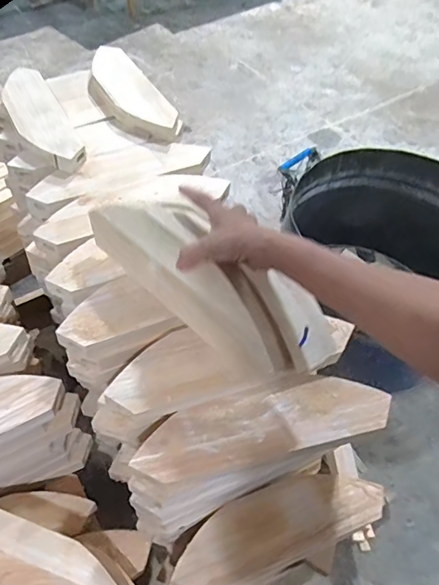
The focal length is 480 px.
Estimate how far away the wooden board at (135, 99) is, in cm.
95.5
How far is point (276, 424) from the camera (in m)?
0.58
